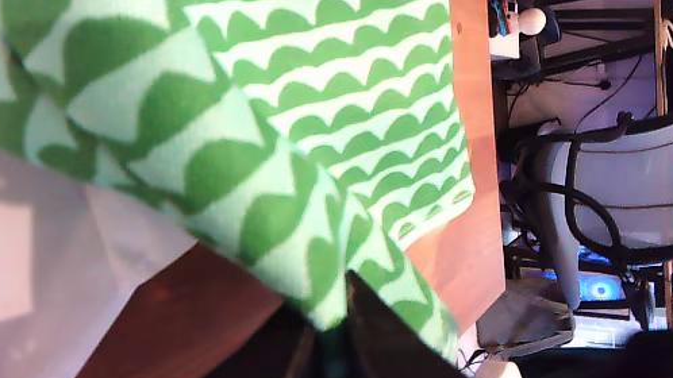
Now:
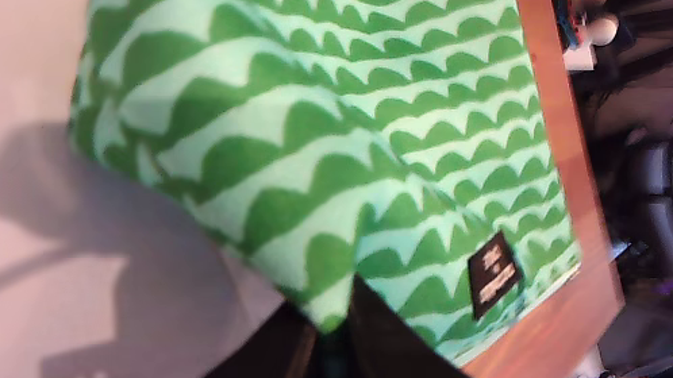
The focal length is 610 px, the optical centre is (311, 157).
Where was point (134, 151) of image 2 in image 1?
moved
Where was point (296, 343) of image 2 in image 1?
on the gripper
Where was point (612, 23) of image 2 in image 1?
[543, 15]
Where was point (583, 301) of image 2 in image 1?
[469, 280]
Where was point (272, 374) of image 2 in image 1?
on the gripper
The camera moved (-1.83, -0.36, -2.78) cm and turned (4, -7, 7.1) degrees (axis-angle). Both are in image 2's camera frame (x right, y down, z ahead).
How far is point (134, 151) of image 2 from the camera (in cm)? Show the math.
Same point in image 1: it moved, so can't triangulate
Depth ≈ 11.1 cm
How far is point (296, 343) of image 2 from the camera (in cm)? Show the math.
Same point in image 1: it moves with the camera, so can't triangulate
Depth ≈ 9.8 cm
